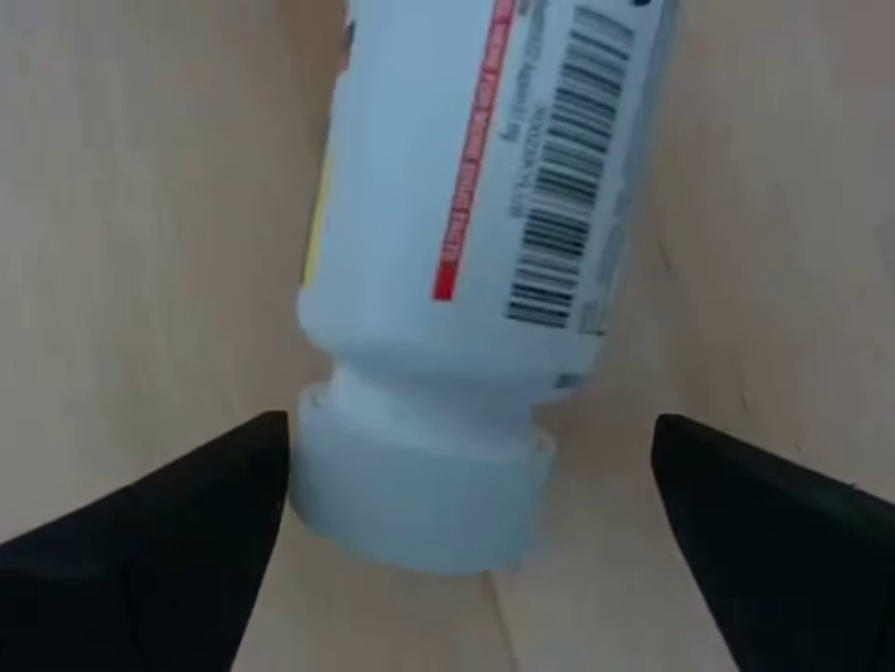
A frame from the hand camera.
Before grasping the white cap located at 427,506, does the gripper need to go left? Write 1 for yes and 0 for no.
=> 1
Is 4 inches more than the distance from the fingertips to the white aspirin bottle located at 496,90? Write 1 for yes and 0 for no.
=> 1
